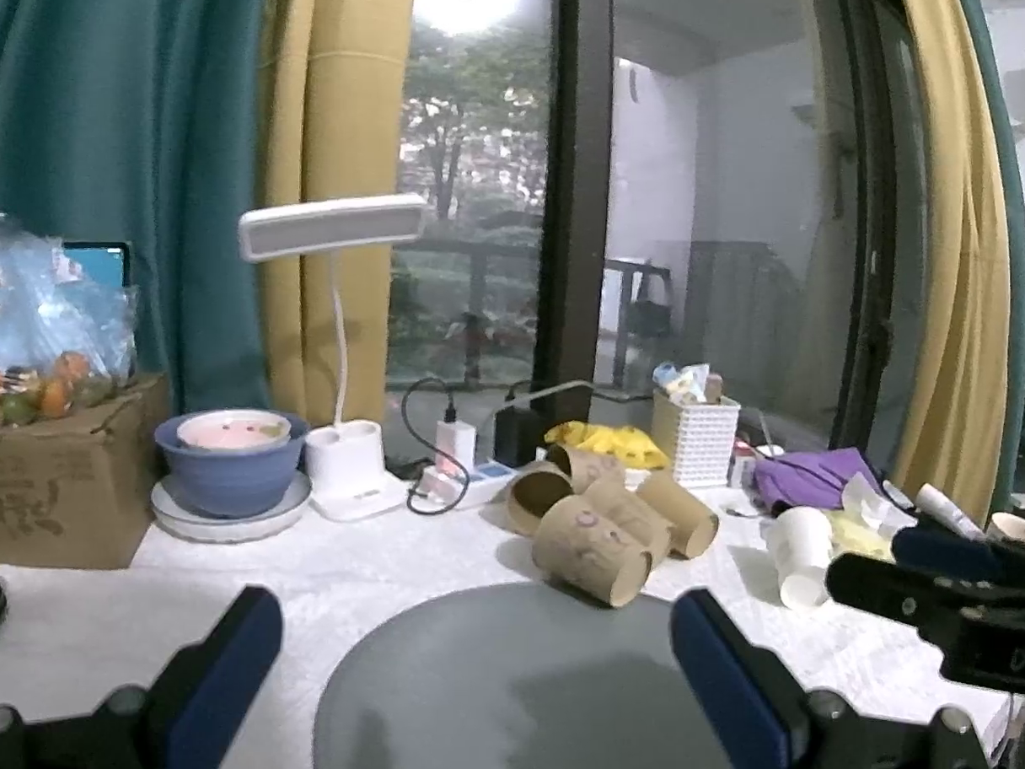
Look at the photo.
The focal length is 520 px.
Would you say the brown paper cup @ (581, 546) is narrower than 25 millimeters?
A. Yes
B. No
B
Going by the image alone, is the brown paper cup on the right or the left of the white holder @ (351, 481)?
A. right
B. left
A
